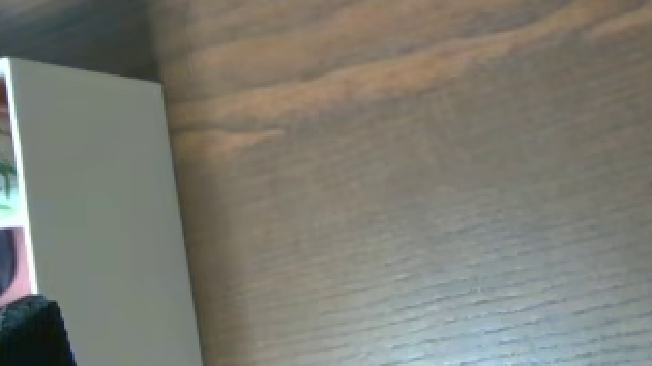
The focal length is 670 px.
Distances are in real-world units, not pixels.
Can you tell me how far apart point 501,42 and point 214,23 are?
0.14 metres

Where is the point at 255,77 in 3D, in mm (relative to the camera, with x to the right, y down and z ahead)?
(-33, -50, 318)

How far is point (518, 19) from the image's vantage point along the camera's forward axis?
26.7 cm

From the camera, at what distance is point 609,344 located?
0.846 feet

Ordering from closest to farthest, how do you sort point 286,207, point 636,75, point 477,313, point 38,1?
point 636,75, point 477,313, point 286,207, point 38,1

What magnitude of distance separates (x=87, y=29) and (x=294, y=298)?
0.18 meters

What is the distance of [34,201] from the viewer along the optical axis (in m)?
0.26

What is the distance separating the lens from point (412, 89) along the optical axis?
0.29 meters

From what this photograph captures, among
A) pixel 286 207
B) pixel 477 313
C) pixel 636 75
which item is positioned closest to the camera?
pixel 636 75

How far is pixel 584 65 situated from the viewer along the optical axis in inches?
10.13

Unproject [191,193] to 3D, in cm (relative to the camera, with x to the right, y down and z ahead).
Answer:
(-6.4, 0.4, 33.3)

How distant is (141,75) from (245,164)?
0.07m

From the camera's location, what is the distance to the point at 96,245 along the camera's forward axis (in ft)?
0.92

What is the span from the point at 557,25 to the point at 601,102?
3.6 centimetres

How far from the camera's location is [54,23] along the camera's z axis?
1.202 feet

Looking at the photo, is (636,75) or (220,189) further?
(220,189)

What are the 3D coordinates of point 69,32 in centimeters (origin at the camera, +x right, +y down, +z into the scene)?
(-13.6, -8.1, 36.2)

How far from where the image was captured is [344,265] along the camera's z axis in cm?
30.2

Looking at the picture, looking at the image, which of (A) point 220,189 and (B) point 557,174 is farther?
(A) point 220,189

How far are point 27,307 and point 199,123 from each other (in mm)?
241

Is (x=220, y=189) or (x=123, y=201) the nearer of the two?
(x=123, y=201)

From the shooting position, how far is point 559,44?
0.856ft

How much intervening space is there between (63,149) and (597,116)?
0.692 ft
